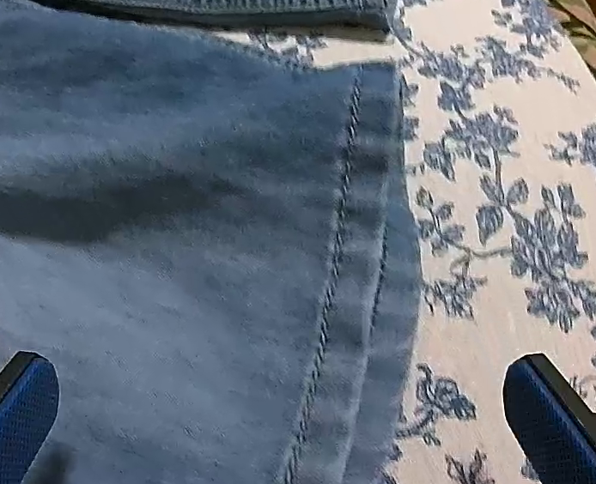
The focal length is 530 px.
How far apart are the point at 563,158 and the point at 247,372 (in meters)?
0.15

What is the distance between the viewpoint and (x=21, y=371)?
0.319ft

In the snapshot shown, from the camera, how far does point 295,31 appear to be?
255mm

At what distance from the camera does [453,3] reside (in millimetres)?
283

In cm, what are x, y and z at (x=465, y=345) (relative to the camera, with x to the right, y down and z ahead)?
(4.5, 2.8, 14.0)

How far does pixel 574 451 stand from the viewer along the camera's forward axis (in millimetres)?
83

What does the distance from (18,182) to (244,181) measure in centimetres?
7.7

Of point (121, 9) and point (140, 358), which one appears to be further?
point (121, 9)

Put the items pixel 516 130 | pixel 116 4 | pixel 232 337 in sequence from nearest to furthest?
pixel 232 337 < pixel 516 130 < pixel 116 4

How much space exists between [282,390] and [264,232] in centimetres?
5.0

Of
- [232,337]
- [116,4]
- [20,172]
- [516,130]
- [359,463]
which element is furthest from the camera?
[116,4]

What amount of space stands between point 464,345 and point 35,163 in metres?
0.15

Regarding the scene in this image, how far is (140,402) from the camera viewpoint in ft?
0.40

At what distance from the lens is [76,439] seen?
0.372 ft

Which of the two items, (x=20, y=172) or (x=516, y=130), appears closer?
(x=20, y=172)

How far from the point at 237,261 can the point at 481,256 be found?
7.4cm

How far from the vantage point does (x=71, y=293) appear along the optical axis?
0.14 metres

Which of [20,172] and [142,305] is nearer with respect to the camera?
[142,305]

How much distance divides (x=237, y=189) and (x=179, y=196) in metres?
0.02

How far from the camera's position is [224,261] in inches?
5.98

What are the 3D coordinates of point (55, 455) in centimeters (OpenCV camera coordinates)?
(-5.6, 5.1, 11.0)

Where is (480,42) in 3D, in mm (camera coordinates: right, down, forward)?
(94, -101, 252)

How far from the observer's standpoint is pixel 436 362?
0.447 feet
